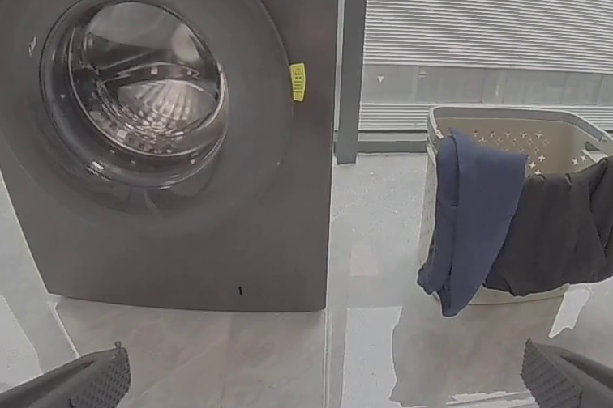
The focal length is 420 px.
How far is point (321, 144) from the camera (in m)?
0.632
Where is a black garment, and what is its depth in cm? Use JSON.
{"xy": [580, 227], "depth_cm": 66.5}
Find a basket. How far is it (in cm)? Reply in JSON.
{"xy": [558, 140], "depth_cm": 89.6}
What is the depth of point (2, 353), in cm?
64.4
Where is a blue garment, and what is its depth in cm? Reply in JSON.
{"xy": [477, 179], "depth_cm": 63.1}
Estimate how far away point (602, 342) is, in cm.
70.2
